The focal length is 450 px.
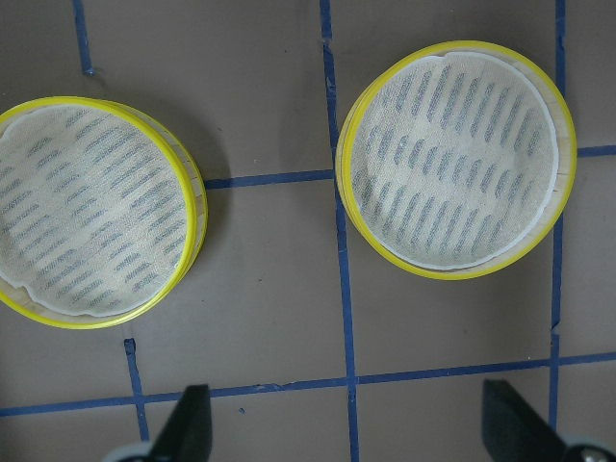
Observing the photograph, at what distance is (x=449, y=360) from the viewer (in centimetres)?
51.4

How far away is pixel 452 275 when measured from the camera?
453mm

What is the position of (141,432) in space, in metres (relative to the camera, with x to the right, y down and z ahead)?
(-0.197, 0.235, 0.520)

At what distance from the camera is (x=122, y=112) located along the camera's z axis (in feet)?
1.28

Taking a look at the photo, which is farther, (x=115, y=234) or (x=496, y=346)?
(x=496, y=346)

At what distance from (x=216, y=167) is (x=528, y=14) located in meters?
0.35

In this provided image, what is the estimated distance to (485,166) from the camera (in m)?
0.46

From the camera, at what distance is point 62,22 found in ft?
1.43

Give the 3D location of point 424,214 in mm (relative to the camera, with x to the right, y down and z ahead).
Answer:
(118, -17, 461)

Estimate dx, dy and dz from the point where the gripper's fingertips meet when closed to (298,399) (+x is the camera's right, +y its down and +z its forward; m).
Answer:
(-0.025, 0.138, 0.357)

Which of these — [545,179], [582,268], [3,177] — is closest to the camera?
[3,177]

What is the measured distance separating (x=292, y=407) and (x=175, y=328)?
16.2cm

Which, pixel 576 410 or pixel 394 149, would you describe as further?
pixel 576 410

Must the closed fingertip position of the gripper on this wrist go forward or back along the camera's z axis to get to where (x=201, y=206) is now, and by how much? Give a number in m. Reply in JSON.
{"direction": "forward", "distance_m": 0.284}

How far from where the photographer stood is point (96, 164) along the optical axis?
1.389 feet

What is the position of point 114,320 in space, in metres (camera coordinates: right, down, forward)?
(-0.188, 0.086, 0.428)

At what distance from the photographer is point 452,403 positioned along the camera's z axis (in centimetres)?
52.3

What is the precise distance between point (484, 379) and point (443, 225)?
19.7 cm

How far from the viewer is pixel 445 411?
1.722ft

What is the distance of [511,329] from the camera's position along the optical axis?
0.51 metres

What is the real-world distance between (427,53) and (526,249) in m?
0.21

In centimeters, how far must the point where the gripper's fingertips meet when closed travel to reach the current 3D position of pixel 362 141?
32.0

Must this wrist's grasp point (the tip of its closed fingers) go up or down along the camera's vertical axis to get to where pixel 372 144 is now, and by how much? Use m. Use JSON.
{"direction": "up", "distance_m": 0.143}

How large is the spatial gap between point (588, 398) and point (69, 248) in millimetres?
600

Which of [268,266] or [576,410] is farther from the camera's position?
[576,410]

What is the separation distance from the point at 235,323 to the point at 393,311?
0.581ft

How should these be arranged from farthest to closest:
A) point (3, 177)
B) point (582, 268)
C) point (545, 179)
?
1. point (582, 268)
2. point (545, 179)
3. point (3, 177)
